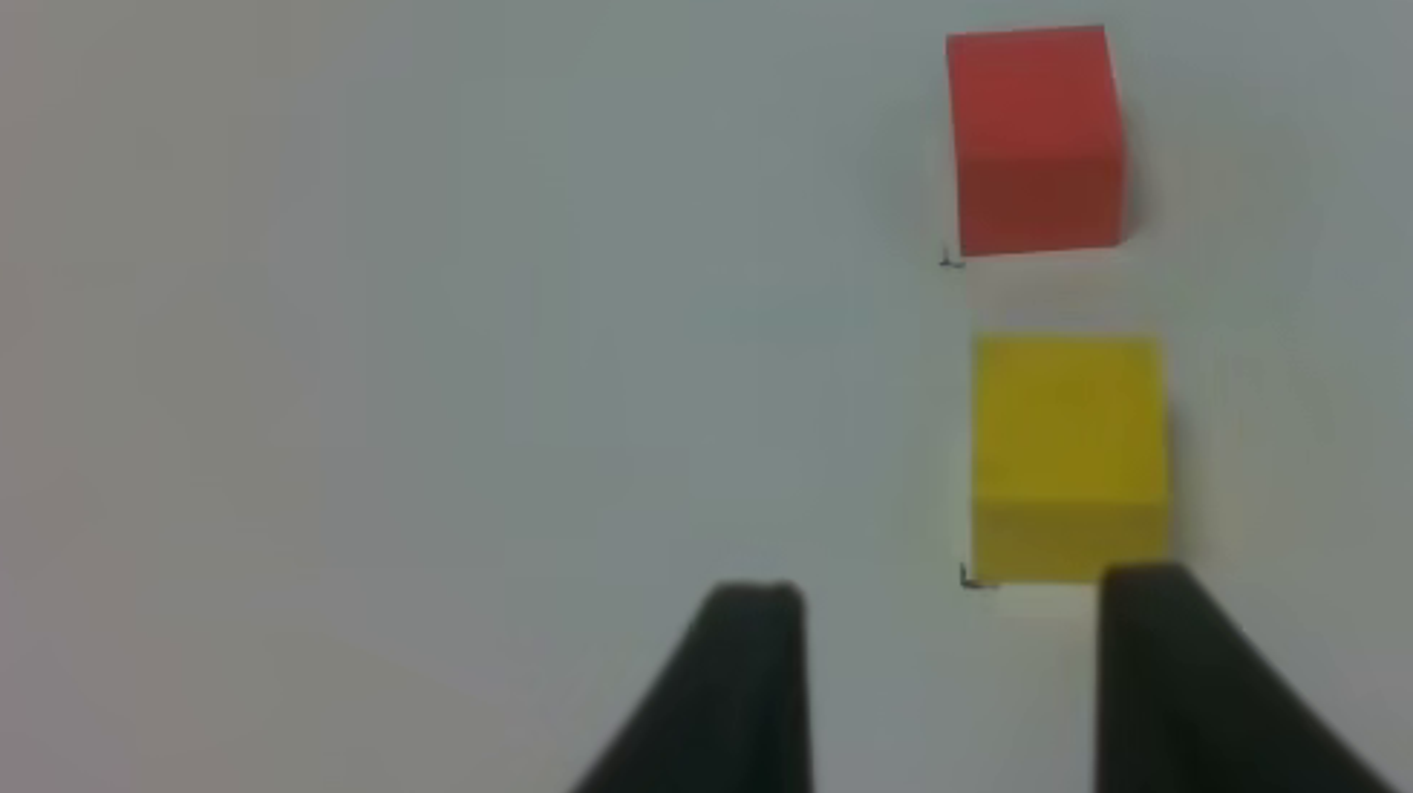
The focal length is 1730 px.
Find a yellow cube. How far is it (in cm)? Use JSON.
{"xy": [1068, 483], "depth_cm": 35.6}
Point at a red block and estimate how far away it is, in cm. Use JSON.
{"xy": [1036, 122], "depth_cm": 41.4}
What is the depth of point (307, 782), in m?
0.364
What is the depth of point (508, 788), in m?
0.360
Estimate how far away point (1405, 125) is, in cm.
45.6
